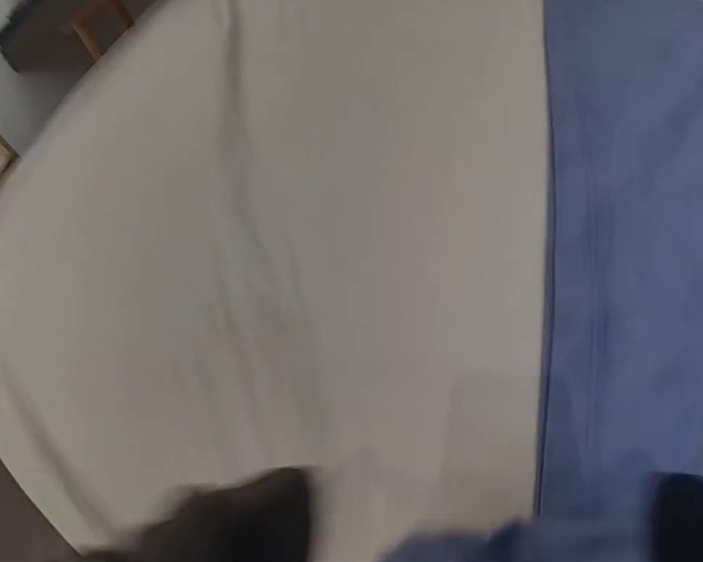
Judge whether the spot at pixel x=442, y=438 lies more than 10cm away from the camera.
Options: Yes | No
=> Yes
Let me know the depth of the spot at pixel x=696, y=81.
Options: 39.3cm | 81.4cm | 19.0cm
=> 19.0cm
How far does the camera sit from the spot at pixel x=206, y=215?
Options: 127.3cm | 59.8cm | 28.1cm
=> 28.1cm
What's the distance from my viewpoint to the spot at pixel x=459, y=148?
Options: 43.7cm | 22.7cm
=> 22.7cm
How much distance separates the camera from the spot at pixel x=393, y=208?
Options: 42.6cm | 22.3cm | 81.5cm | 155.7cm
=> 22.3cm
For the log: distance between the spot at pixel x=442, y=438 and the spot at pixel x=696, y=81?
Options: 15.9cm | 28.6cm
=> 28.6cm
